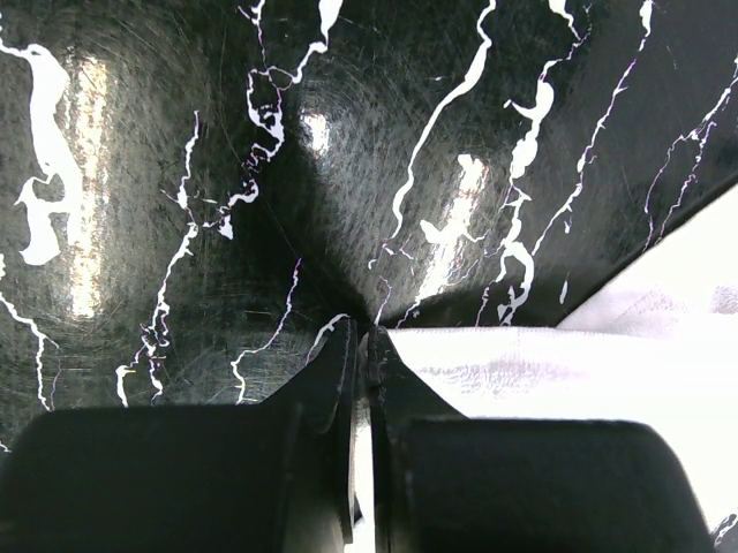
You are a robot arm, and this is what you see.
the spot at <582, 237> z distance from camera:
6.4 in
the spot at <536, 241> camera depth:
6.2 in
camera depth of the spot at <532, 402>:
6.8 in
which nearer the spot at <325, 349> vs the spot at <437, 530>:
the spot at <437, 530>
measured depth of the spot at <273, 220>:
5.0 in
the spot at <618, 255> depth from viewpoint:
6.8 in
